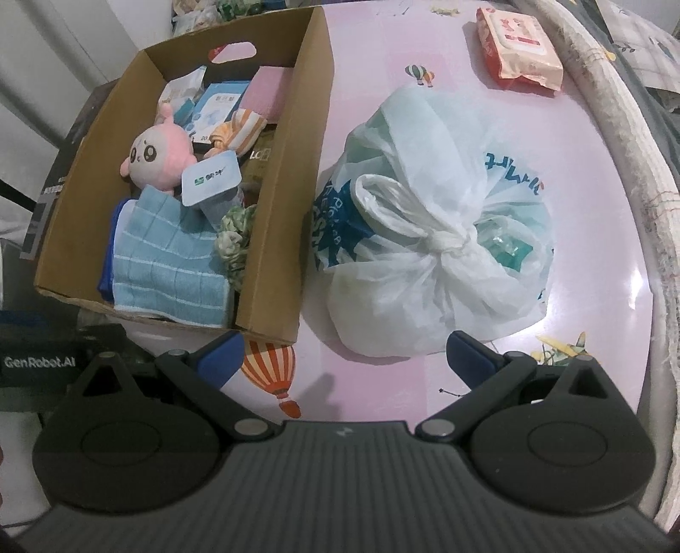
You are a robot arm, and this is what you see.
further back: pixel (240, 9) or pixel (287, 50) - Pixel (240, 9).
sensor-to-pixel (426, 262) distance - 19.1 cm.
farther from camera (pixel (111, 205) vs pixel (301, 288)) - Pixel (111, 205).
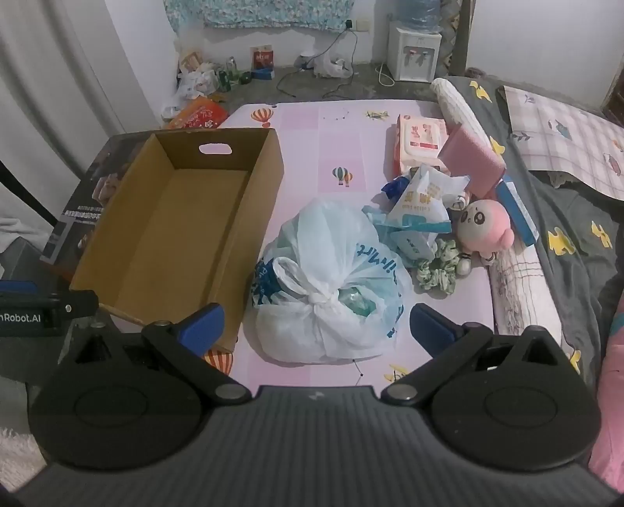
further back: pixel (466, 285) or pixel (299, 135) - Pixel (299, 135).
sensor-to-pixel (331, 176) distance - 55.1 cm.
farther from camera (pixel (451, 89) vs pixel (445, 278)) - Pixel (451, 89).
